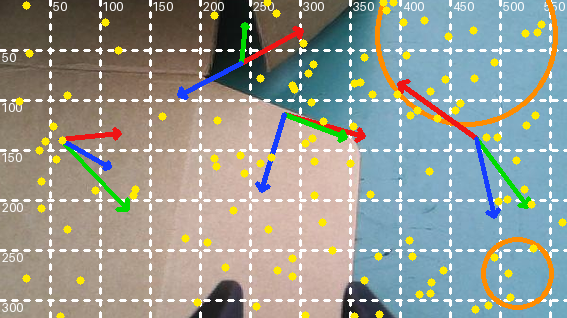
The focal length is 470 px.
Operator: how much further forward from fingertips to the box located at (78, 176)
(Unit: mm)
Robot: About 154 mm
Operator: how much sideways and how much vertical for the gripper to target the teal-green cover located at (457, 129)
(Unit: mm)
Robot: 94 mm to the right and 13 mm up
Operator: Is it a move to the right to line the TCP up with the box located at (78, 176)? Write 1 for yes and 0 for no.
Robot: 0
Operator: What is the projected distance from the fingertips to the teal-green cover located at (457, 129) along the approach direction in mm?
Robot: About 155 mm
